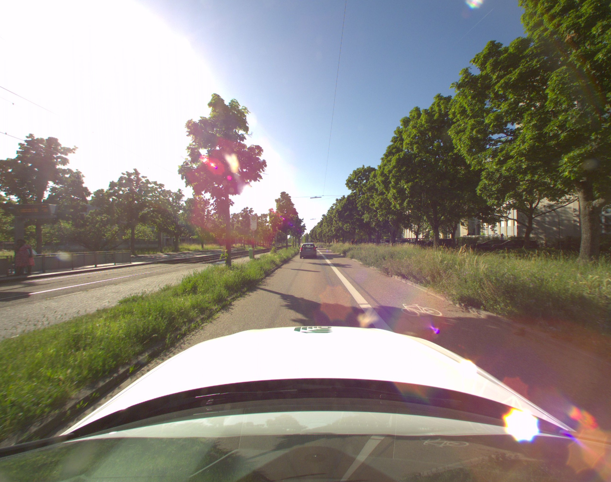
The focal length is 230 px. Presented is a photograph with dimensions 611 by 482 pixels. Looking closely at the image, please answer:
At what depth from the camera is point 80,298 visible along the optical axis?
19.4 feet

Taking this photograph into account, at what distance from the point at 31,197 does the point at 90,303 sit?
27.2 meters

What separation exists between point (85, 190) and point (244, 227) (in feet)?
86.8

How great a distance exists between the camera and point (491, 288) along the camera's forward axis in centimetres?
441

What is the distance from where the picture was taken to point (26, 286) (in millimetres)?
8644

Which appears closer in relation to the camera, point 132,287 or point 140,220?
point 132,287

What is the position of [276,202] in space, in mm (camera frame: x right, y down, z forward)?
(-4636, -4985, 31452)

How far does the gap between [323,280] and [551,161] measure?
891 cm

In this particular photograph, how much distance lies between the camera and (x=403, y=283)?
323 inches

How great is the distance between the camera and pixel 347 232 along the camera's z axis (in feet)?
183

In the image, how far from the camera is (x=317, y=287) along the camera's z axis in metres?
7.88

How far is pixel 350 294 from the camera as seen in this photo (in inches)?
260

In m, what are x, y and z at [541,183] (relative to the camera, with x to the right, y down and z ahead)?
(11.18, -2.67, 11.04)

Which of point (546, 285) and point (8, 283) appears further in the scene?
point (8, 283)

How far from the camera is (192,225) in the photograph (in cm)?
4560

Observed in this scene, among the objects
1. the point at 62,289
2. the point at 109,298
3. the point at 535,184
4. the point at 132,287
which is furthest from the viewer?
the point at 535,184

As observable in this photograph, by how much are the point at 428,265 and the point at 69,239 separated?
146 feet

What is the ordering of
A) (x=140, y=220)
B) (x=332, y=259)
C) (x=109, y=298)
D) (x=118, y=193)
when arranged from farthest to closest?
(x=118, y=193) → (x=140, y=220) → (x=332, y=259) → (x=109, y=298)

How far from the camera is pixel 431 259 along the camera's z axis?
24.9ft

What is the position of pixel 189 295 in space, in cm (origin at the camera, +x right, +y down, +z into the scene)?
(-321, 147, 613)

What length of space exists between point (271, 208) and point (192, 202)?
34166 millimetres

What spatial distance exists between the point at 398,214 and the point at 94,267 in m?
28.9

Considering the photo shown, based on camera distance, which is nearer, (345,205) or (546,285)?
(546,285)
